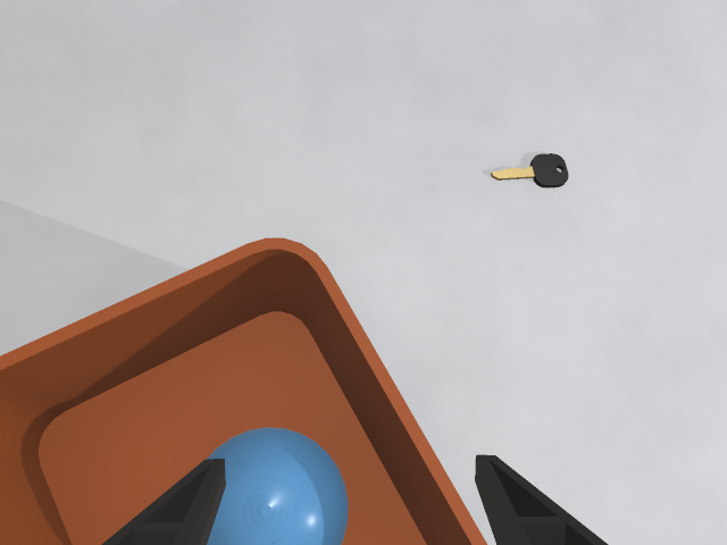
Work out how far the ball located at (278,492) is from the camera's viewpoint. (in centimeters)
20.0 centimeters.
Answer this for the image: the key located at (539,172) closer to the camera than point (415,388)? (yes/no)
No.
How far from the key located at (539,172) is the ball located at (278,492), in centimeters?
20.7 centimeters.
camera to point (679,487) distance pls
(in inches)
10.9 inches.
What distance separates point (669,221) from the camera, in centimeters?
32.4 centimeters.
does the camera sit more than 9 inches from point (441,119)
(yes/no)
Yes.
